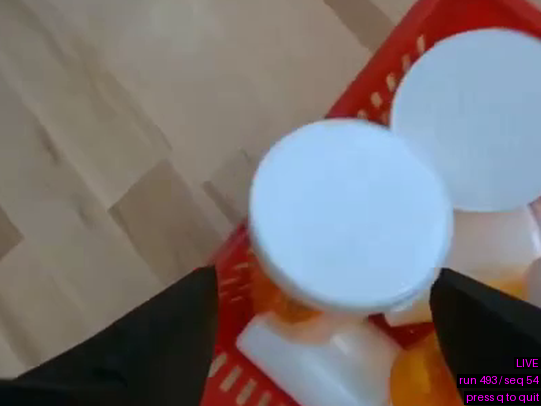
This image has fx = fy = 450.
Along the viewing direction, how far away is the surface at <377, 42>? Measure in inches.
Maybe 6.9 inches.
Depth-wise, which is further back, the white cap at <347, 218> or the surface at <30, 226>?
The surface at <30, 226>, I'd say.
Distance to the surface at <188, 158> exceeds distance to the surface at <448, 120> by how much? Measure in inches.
Roughly 3.7 inches.
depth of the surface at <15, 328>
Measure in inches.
Roughly 8.9 inches.
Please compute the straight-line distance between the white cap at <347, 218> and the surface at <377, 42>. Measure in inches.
About 4.4 inches.
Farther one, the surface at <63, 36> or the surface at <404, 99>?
The surface at <63, 36> is the more distant one.
